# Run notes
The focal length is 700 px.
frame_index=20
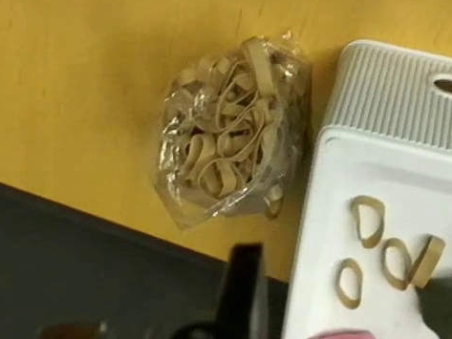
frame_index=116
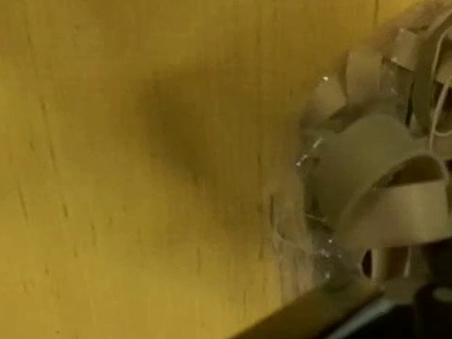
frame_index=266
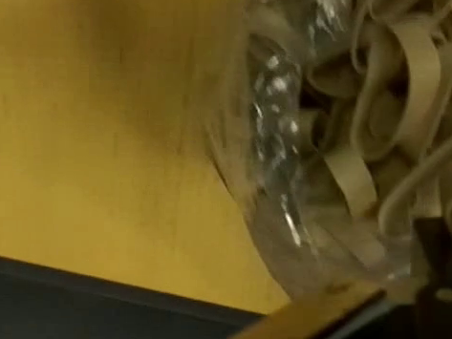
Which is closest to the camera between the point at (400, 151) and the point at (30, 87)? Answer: The point at (400, 151)
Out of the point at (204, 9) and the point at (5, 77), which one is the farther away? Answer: The point at (5, 77)
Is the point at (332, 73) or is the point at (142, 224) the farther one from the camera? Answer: The point at (142, 224)
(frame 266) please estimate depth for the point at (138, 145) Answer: 49.5 cm
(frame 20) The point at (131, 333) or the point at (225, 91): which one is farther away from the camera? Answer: The point at (131, 333)
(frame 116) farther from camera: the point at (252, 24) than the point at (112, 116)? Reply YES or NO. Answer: NO
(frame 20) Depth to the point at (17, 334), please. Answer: 83.8 cm
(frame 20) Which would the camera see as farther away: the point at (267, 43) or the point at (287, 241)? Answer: The point at (287, 241)
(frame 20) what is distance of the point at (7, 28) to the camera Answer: 82.8 cm
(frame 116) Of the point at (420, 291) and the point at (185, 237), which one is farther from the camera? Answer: The point at (185, 237)
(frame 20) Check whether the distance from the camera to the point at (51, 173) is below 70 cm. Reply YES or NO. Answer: NO
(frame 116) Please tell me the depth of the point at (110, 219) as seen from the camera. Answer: 49.8 cm
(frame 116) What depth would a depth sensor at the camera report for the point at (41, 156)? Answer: 48.3 cm
